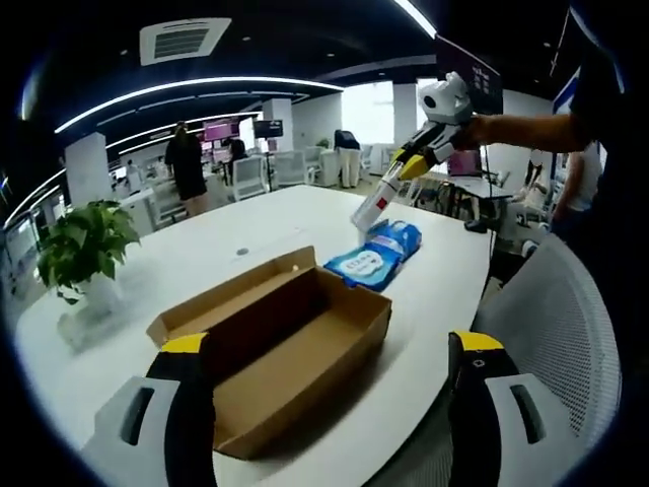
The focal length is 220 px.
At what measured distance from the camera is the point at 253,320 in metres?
0.296

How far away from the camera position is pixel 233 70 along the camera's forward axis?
294.0 cm

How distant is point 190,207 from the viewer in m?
2.414

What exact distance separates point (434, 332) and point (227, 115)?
733.2cm

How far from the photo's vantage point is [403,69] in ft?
11.874

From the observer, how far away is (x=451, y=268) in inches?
19.37

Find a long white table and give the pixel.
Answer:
[254, 227]

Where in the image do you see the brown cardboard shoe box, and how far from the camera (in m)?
(289, 351), 0.307 m

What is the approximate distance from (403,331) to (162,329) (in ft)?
1.390

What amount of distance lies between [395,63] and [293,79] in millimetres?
2398

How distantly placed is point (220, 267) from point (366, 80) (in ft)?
19.684

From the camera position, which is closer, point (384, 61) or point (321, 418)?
point (321, 418)

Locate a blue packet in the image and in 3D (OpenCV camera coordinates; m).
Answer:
(379,254), at (0.114, 0.030, 0.511)

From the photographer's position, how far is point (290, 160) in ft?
10.176

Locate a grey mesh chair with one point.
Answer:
[562, 335]

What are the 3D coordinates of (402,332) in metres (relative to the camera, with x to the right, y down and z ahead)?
(0.121, 0.157, 0.337)

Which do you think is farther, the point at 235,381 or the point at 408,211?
the point at 408,211

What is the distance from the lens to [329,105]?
5.508 m

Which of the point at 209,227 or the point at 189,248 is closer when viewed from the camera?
the point at 189,248

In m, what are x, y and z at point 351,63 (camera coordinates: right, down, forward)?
(0.422, -3.990, 3.569)

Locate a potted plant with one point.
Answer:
[81,244]

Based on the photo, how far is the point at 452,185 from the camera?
90.3cm
